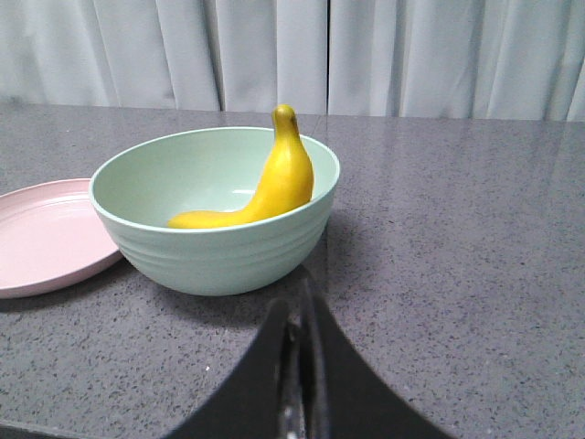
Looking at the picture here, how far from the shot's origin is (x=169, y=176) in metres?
0.44

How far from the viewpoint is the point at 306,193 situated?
309 millimetres

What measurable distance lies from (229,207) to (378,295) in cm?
17.6

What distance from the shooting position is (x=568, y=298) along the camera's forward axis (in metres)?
0.36

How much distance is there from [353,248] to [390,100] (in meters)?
0.41

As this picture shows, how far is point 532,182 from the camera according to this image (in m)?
0.54

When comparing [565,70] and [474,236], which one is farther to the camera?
[565,70]

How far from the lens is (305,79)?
2.531ft

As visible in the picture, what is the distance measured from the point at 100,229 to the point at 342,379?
43.8 cm

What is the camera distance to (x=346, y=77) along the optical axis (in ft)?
2.48

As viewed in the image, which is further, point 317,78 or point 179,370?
point 317,78

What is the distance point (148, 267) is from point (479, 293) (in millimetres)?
258

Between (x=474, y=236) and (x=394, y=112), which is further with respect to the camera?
(x=394, y=112)

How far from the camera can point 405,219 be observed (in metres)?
0.47

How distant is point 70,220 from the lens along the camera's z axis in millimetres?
480

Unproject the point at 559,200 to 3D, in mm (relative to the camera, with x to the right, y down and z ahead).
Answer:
(294, -9, 495)

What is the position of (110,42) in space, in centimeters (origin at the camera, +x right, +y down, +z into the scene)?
(-31.7, -29.4, 80.2)
